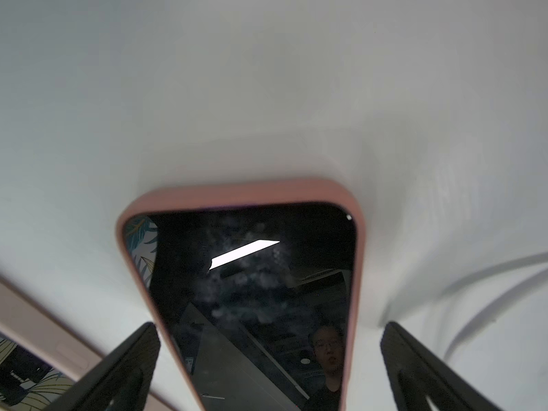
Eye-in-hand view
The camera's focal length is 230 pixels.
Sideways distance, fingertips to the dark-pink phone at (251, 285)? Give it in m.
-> 0.007 m left
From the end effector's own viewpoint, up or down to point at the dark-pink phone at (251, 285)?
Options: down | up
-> up
